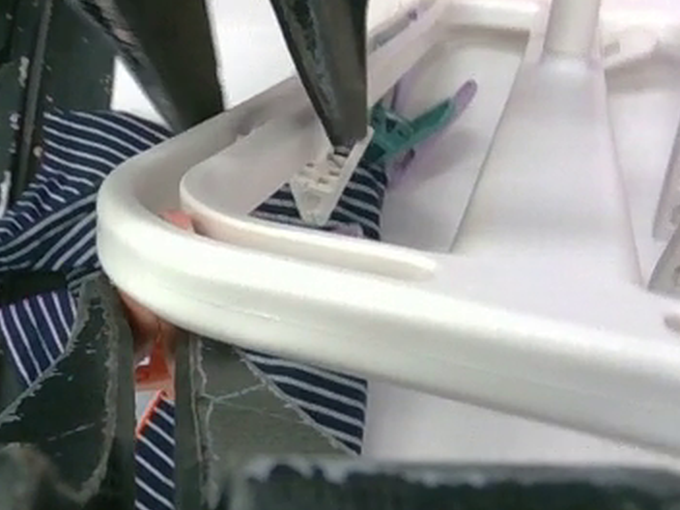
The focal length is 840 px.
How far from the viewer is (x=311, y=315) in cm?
10.3

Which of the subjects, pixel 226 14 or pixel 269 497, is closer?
pixel 269 497

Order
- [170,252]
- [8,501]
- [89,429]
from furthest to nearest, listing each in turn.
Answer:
1. [170,252]
2. [89,429]
3. [8,501]

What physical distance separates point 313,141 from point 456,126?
21.8cm

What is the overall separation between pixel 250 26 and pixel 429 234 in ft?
0.479

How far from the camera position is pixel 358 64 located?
0.574ft

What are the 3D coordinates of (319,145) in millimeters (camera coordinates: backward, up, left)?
(-186, 24, 5)

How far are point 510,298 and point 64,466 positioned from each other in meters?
0.057

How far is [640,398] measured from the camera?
96 mm

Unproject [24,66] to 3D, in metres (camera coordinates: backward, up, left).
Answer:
(-0.404, 0.097, 0.162)

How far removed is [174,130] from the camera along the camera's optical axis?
0.560 feet

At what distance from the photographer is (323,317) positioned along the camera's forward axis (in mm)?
103

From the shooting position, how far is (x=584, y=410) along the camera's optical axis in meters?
0.098

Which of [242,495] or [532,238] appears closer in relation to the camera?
[242,495]

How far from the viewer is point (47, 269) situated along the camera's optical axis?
0.357m

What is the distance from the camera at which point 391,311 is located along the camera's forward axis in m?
0.101

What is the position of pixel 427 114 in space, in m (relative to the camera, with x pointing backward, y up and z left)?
(-0.376, 0.061, -0.036)

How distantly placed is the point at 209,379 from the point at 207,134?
0.070m

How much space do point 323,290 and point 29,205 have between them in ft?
0.975

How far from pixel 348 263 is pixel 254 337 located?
16 mm

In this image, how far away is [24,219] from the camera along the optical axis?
35.8cm

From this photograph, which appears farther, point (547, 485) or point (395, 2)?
point (395, 2)

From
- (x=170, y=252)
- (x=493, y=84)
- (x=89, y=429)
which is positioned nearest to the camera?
(x=89, y=429)
